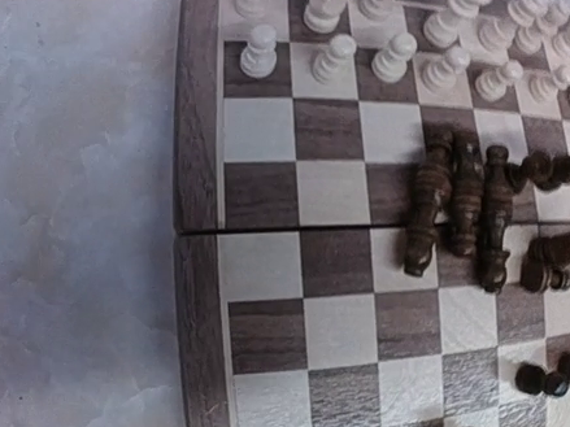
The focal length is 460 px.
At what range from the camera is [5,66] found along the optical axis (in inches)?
8.37

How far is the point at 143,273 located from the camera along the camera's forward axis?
8.02 inches

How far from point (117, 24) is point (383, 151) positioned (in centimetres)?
15.7

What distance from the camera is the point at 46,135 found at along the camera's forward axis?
0.21 metres

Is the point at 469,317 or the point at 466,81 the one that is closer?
the point at 469,317

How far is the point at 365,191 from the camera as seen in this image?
19.8cm

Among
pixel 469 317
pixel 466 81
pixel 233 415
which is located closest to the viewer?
pixel 233 415

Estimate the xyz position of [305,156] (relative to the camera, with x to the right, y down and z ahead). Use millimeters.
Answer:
(9, -25, 197)

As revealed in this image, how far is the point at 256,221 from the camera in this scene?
0.619 ft

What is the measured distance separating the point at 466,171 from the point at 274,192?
0.279ft

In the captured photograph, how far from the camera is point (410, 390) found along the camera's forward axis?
185 millimetres

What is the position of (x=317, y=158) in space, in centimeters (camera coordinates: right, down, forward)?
(1.4, -2.4, 19.8)

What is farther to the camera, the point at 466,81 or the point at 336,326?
the point at 466,81

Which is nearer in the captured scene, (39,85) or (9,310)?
(9,310)

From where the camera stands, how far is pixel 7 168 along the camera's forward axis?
203 mm

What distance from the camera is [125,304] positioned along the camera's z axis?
200 mm

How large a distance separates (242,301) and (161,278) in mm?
46

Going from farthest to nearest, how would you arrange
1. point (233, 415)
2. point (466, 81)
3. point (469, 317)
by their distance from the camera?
point (466, 81) > point (469, 317) > point (233, 415)

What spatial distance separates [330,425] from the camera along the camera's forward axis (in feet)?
0.58

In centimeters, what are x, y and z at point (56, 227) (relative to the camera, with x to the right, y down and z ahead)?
(-10.9, 0.5, 20.2)

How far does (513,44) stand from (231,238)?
0.19m

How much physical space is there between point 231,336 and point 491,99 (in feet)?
0.56

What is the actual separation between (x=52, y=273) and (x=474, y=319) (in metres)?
0.20
